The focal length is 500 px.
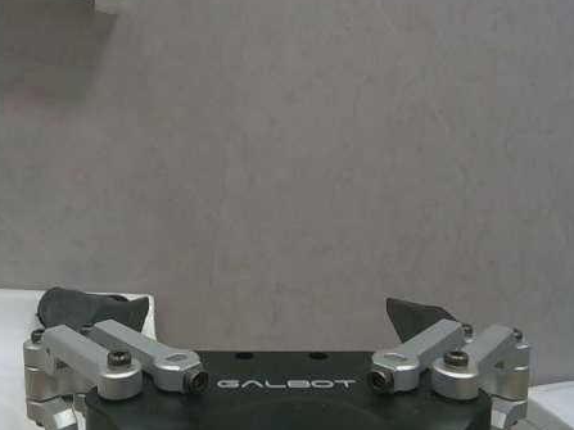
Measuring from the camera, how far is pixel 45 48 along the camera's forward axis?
22.84 inches

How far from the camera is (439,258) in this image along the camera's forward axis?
0.849 m

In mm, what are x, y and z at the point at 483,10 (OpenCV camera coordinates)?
(300, -314, 777)

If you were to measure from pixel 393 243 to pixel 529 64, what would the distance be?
1.195ft

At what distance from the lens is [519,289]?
0.922 metres

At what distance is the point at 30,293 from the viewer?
24.85 inches

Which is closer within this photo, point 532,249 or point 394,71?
point 394,71

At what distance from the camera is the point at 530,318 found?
3.108 ft

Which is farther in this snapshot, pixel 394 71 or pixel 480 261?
pixel 480 261

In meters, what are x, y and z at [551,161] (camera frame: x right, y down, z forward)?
(0.448, -0.093, 0.884)

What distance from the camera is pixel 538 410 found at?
3.013 feet

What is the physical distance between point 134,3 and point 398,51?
38.4cm

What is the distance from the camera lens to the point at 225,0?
25.33 inches

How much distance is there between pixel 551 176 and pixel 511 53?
0.228 meters

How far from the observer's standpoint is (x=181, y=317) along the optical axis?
72.1 centimetres

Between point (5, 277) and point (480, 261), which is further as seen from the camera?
point (480, 261)

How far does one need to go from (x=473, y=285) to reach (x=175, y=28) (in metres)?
0.638
